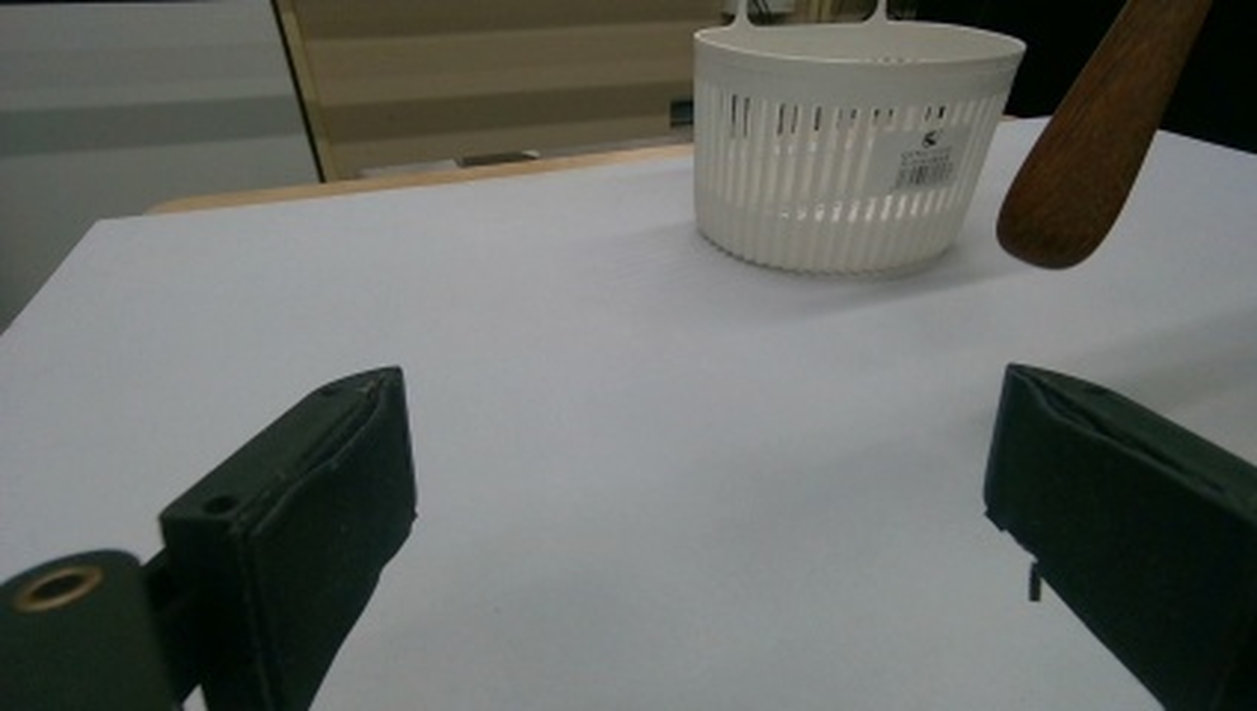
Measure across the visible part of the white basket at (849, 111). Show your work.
True size ≈ 13.5 cm
Edges: (698, 136), (988, 136)
Size in the image = 988 - 698 = 290 px
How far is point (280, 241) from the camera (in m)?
0.355
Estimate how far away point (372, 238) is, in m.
0.361
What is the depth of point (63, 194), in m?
1.159
